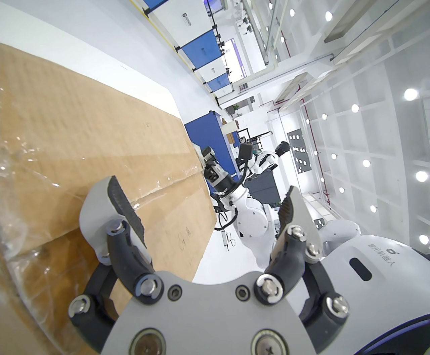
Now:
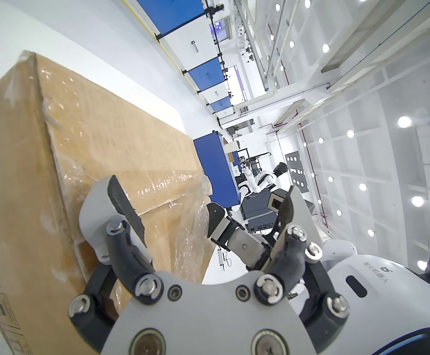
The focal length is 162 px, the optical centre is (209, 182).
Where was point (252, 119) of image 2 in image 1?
[252, 97]
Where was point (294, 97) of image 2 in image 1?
[296, 71]
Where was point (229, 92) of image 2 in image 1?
[227, 69]
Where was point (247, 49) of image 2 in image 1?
[244, 20]
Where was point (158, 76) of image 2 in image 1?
[149, 54]
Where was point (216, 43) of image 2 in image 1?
[210, 14]
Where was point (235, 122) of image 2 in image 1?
[235, 101]
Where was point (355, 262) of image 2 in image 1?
[359, 244]
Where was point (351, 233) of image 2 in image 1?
[354, 209]
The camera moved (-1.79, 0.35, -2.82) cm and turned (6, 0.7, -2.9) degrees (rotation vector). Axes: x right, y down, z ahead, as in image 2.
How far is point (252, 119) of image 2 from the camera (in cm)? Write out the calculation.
Same point in image 1: (252, 97)
Lens distortion: small
With the camera's turn undone = (252, 97) rotated by (-6, -0.7, 2.9) degrees = (252, 120)
Shift in y = 120 - 119 = 1 px, too small to triangulate
Depth ~ 723.5 cm
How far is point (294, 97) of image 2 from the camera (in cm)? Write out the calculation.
Same point in image 1: (296, 71)
Lens distortion: too large to triangulate
Depth ~ 541.8 cm
